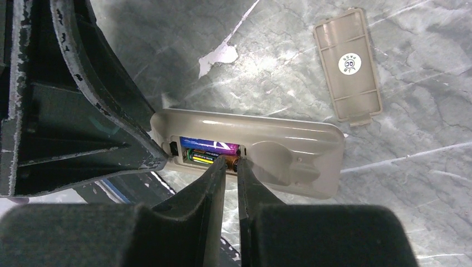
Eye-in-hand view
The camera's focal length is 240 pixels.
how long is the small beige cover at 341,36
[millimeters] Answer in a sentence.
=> From one end to the other, the small beige cover at 341,36 is roughly 57 mm.
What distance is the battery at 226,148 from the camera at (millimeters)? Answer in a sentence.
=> The photo places the battery at 226,148 at a depth of 154 mm.
